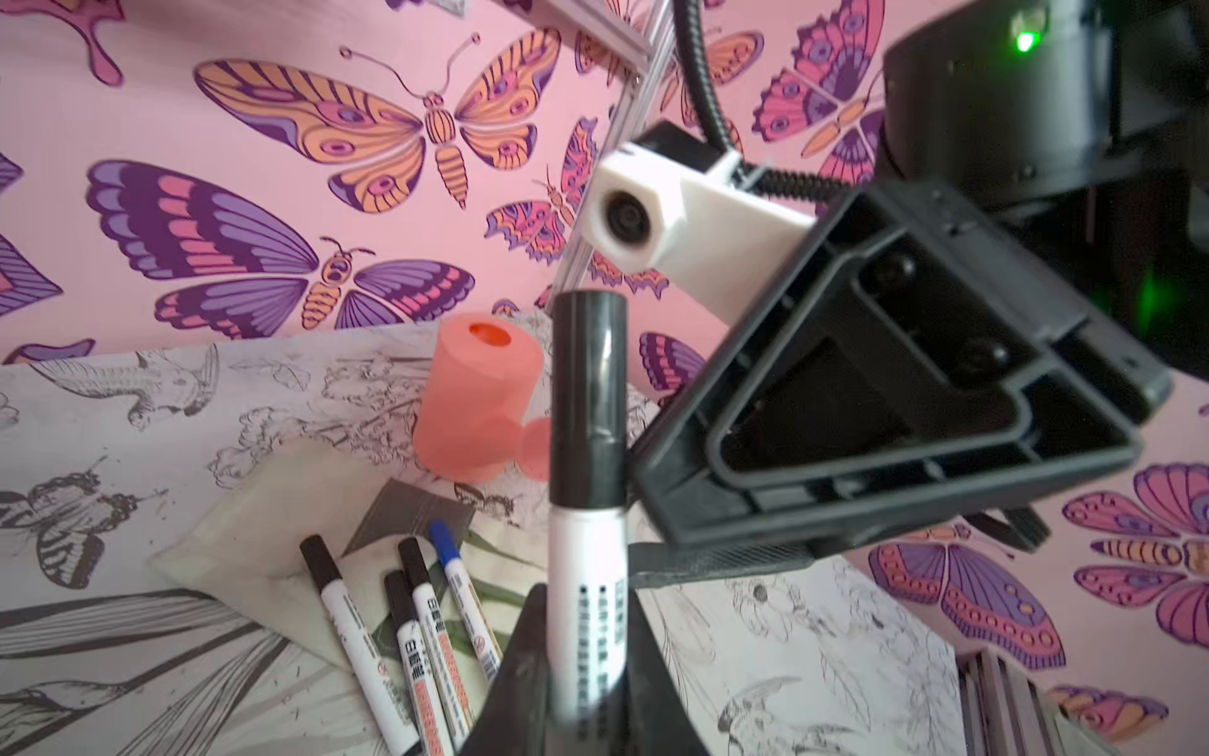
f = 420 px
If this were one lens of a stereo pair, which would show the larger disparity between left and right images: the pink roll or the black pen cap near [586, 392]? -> the black pen cap
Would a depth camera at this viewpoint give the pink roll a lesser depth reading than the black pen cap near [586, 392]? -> no
